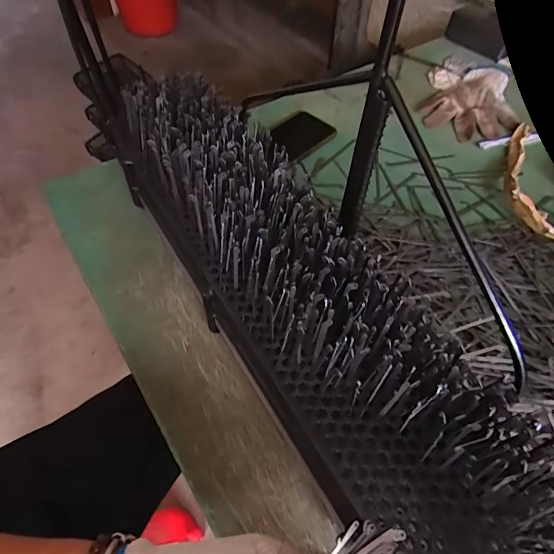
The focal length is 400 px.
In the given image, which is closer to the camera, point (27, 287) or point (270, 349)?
point (270, 349)

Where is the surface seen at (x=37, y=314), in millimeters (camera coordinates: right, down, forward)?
(-663, 105, 1118)

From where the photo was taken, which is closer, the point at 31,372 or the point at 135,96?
the point at 135,96

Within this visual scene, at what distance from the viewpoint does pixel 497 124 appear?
65.8 centimetres

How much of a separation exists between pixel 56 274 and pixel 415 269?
1070 millimetres

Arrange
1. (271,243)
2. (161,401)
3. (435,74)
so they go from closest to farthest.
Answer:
(271,243) < (161,401) < (435,74)

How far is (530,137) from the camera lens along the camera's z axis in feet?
2.07

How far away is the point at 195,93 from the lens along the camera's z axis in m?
0.46

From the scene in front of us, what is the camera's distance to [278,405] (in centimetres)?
32.5

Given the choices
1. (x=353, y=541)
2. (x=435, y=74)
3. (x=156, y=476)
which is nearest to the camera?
(x=353, y=541)

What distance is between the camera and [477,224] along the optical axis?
53.2cm

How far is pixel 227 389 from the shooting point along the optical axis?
0.39 m

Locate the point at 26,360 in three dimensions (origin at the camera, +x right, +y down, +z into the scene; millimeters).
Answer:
(-649, 216, 1046)

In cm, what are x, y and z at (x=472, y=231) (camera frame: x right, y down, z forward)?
(25.6, -6.0, 52.9)

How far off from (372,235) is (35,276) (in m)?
1.07

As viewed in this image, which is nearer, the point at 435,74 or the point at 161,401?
the point at 161,401

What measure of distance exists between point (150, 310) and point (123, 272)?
64mm

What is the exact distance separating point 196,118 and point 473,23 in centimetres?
69.1

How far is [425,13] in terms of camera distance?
1262 mm

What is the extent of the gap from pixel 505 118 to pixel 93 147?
1.07m

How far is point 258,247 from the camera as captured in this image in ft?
1.10

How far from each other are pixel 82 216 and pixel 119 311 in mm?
170

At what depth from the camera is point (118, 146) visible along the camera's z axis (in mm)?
529
